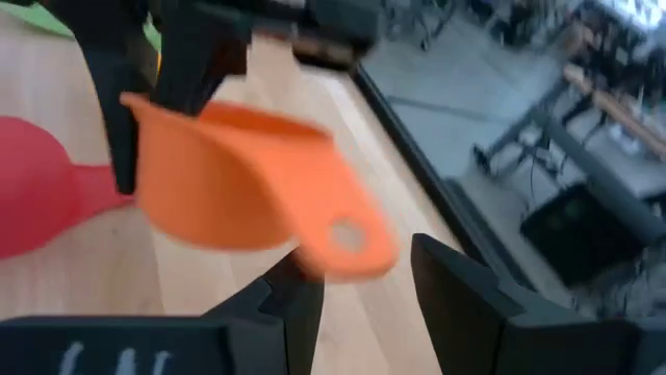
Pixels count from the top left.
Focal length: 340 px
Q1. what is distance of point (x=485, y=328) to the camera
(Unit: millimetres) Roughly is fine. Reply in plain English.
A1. I'd say 63 millimeters.

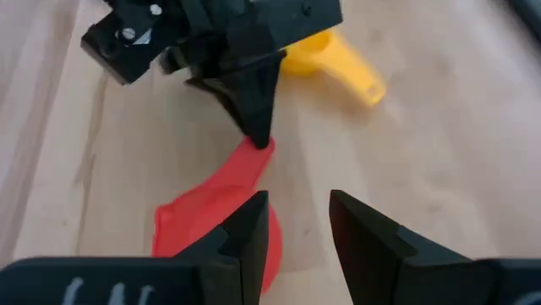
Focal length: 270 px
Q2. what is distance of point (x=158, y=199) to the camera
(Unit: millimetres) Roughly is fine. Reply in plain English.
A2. I'd say 226 millimeters.

